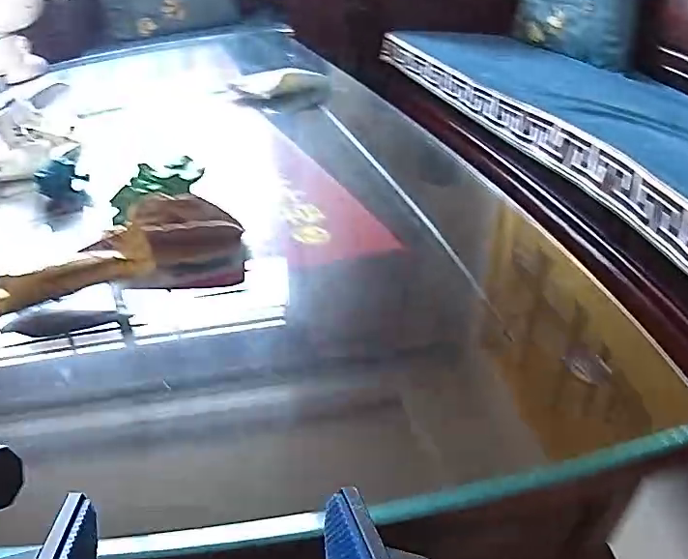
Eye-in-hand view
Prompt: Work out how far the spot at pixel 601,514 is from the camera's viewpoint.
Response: About 12.2 inches

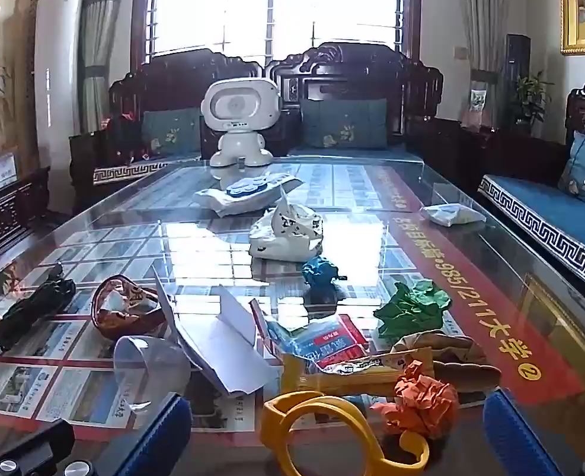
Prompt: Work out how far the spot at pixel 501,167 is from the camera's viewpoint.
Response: About 59.9 inches

